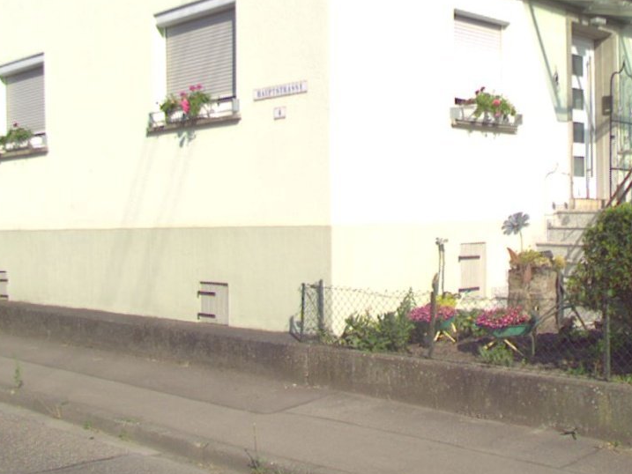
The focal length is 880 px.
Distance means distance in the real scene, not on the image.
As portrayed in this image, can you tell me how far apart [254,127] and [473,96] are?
2581 mm

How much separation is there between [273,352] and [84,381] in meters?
3.09

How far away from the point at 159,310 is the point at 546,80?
5.31m

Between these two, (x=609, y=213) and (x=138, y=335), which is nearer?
(x=138, y=335)

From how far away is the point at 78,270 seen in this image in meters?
11.3

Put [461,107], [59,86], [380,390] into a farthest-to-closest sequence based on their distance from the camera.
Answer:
[59,86] → [461,107] → [380,390]

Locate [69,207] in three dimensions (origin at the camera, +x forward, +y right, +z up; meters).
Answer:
(11.51, -3.20, 0.37)

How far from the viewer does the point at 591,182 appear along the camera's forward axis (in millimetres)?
11753

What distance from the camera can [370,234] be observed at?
27.5 ft

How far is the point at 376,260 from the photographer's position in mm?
8392

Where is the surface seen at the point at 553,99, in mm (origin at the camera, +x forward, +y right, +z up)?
(10680, 2925, 1643)

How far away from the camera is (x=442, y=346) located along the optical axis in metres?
7.41

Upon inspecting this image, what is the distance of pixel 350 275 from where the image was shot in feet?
26.6

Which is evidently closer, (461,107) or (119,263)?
(461,107)

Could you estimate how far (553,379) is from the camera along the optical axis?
270 inches

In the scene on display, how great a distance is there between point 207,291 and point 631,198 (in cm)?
591

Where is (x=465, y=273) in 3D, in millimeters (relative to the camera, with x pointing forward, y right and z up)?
(9333, 1600, -377)

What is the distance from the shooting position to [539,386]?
22.1ft

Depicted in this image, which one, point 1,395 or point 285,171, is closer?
point 285,171

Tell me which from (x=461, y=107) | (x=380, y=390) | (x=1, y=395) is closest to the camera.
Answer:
(x=380, y=390)

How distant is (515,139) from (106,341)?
5.41 m

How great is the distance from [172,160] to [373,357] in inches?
129

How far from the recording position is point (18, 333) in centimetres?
1253
